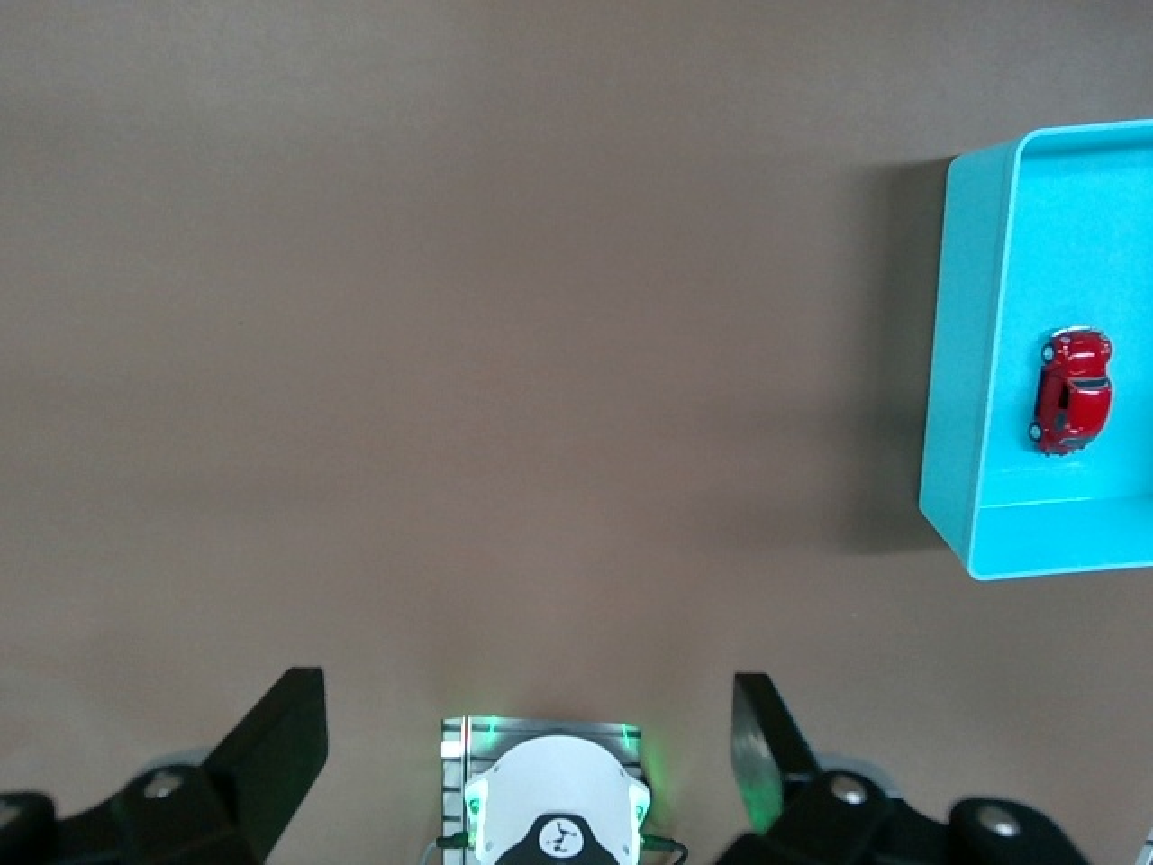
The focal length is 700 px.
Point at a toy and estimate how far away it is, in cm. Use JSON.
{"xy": [1071, 388], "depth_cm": 56.1}
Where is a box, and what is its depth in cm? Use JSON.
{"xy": [975, 361], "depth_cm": 50.7}
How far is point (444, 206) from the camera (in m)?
0.528
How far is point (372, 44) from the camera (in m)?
0.491
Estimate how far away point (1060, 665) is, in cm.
68.1
